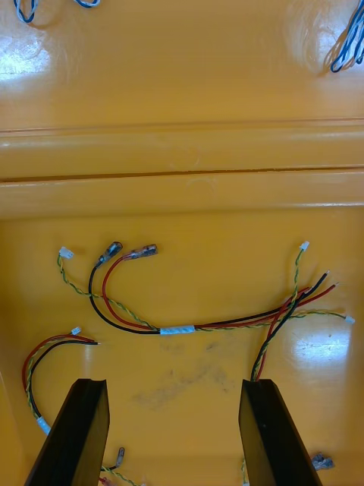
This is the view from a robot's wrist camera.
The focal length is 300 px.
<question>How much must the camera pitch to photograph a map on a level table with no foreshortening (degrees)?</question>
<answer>19°.</answer>
